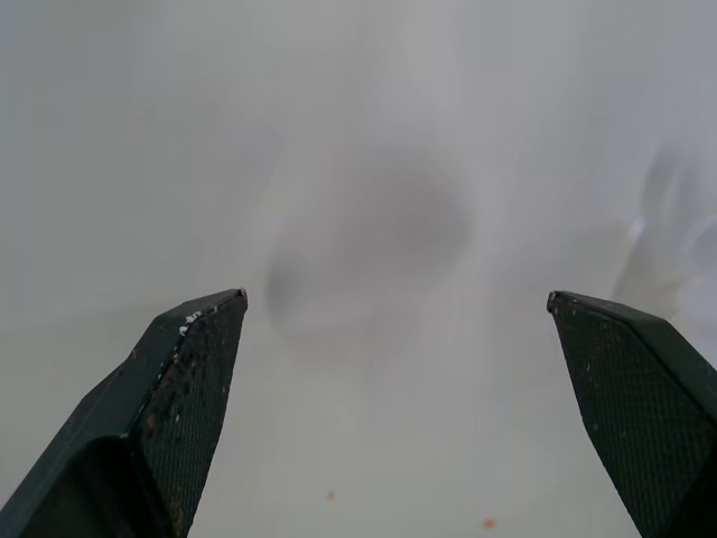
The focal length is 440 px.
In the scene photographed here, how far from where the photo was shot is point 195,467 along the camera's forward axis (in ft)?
0.234

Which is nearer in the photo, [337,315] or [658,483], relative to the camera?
[658,483]

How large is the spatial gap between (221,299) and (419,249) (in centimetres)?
6.2

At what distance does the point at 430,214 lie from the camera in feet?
0.419

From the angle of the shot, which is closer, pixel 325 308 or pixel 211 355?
pixel 211 355

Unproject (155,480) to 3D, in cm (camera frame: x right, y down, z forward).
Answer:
(-2.8, 2.9, 6.0)

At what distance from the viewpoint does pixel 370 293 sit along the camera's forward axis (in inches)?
5.08

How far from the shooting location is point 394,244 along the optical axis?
0.128m

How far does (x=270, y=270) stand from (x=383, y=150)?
0.045 meters

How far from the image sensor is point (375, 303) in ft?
0.426

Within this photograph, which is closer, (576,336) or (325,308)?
(576,336)

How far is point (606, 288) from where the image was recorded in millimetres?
145

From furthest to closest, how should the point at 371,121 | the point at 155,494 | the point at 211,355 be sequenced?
the point at 371,121, the point at 211,355, the point at 155,494

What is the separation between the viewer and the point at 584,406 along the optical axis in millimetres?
87

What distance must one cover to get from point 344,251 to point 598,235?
8.4cm

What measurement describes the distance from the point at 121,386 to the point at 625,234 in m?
0.150

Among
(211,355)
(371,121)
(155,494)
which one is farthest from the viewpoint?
(371,121)

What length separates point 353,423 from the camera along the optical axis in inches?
5.22

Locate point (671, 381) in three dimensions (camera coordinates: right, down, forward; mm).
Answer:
(46, 16, 64)

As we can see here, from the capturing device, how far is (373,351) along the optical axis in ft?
0.433

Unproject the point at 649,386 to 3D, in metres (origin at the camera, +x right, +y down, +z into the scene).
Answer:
(0.045, 0.018, 0.068)

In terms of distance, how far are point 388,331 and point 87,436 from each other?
0.089 metres
